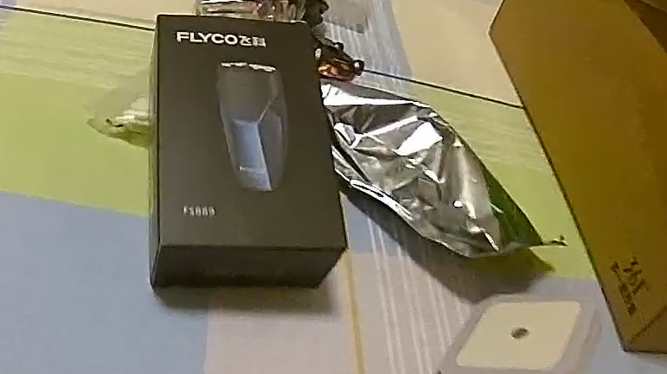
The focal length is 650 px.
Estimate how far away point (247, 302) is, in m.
0.293
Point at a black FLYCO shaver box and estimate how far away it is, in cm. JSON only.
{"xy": [246, 192], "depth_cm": 26.8}
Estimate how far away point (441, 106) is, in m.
0.444
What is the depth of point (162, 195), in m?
0.260
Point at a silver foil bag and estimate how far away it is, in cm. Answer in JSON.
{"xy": [395, 153], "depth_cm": 34.6}
